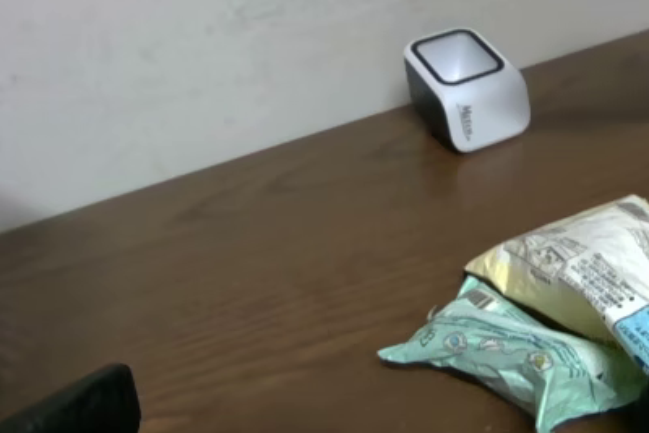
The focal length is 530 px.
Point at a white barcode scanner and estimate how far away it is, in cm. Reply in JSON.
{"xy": [468, 88], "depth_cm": 47.9}
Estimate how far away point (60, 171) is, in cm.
53.1
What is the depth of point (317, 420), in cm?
28.3
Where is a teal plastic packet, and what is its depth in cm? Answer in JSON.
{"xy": [565, 377], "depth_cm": 24.3}
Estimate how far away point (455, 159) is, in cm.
49.6
